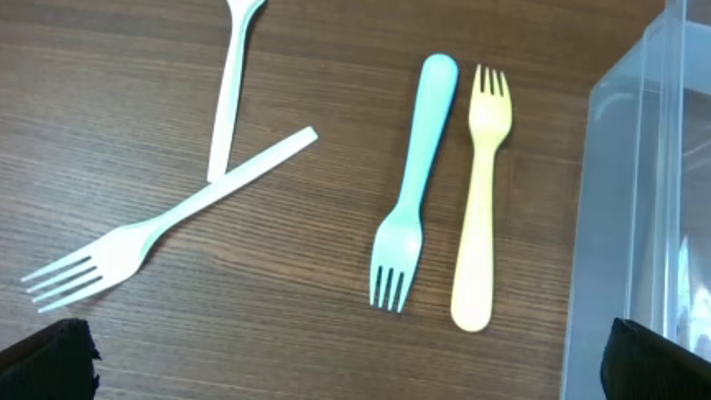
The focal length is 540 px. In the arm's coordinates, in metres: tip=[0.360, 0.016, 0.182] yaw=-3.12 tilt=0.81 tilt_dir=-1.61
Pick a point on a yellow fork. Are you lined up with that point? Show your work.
Yellow fork: at (491, 97)
Where the gripper would land if lowered straight down: (323, 350)
Offset right in the image ≈ 0.098 m
Offset up in the image ≈ 0.145 m
Image right, in the arm's axes = (cos(yaw), sin(yaw)) = (cos(-3.12), sin(-3.12)) = (-1.000, -0.022)
Image up, in the arm's axes = (-sin(yaw), cos(yaw)) = (0.022, -1.000)
Move = offset right × image right + offset up × image up = 0.098 × (-1.000, -0.022) + 0.145 × (0.022, -1.000) = (-0.095, -0.147) m
Goal = tip + move = (0.360, 0.016) + (-0.095, -0.147) = (0.265, -0.131) m
Distance to move = √((-0.095)² + (-0.147)²) = 0.175 m
Lined up (within 0.02 m)? 0.175 ≥ 0.02, so no
